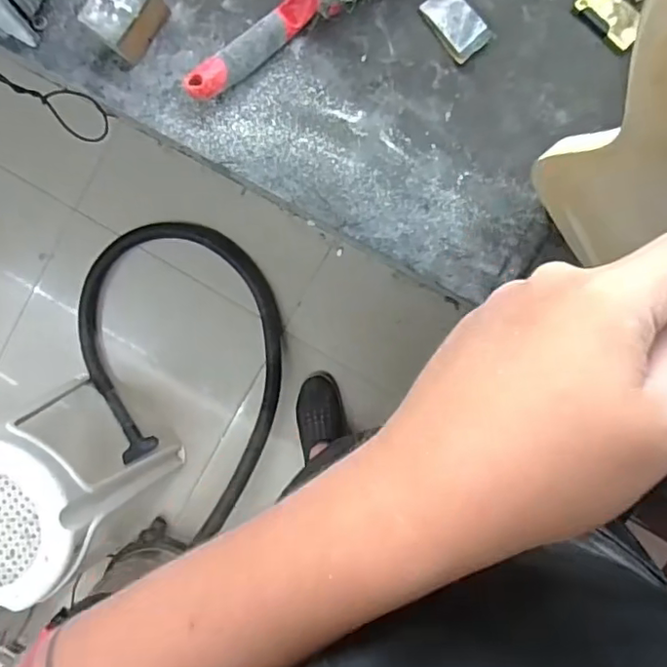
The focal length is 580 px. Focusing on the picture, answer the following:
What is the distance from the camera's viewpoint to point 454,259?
63.0 cm

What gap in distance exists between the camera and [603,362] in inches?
7.18

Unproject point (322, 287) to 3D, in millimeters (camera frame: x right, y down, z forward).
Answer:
(-28, -111, 1391)

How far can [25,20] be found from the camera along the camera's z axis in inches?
24.41

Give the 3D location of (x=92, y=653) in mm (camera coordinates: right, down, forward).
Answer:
(-101, 134, 240)

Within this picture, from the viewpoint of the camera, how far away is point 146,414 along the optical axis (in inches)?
56.08

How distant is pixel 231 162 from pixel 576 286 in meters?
0.519

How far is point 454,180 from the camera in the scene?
2.036 feet

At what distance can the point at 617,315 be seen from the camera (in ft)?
0.606

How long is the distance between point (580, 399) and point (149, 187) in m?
1.391

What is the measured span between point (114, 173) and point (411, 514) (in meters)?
1.412

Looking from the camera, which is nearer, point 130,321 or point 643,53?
point 643,53

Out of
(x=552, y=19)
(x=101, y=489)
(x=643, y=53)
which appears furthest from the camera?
(x=101, y=489)

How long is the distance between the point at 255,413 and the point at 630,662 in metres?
1.156

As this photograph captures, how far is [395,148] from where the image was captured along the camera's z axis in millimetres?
626

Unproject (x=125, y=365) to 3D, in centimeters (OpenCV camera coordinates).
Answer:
(-51.4, 7.8, 141.6)

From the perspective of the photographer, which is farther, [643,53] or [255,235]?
[255,235]

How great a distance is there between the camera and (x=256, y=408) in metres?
1.351

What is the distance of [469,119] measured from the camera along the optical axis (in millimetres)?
617

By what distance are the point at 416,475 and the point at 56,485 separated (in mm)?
1000

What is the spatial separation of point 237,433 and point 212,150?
2.798 ft

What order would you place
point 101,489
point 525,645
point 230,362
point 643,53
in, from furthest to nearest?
1. point 230,362
2. point 101,489
3. point 643,53
4. point 525,645

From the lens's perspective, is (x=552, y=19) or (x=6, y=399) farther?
(x=6, y=399)
